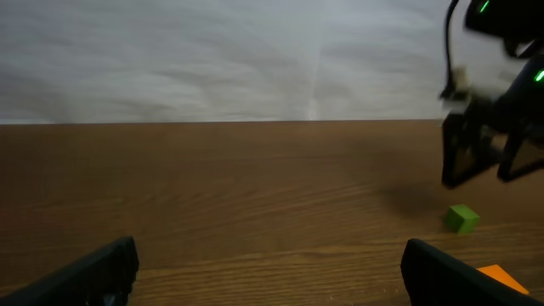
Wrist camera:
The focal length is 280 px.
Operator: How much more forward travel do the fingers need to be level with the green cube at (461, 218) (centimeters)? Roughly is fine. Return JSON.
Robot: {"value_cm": 23}
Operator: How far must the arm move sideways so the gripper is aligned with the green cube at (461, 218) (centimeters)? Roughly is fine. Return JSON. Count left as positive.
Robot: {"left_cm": -25}
